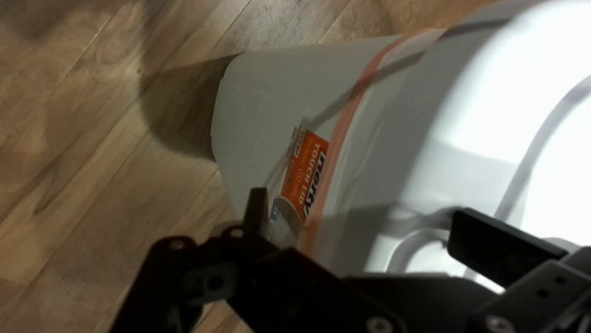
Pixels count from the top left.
(1) depth of the spot at (x=377, y=27)
I need it in cm. Number only.
Solution: 74.2
(2) How far is the orange label at (x=304, y=175) to the spot at (x=453, y=228) in cm? Number only.
Solution: 11.5
(3) Which one is less deep in the scene, the spot at (x=111, y=30) or the spot at (x=453, y=228)?
Solution: spot at (x=453, y=228)
(4) Estimate the distance between the camera and the orange label at (x=304, y=175). I need it in cm. Number only.
Solution: 24.3
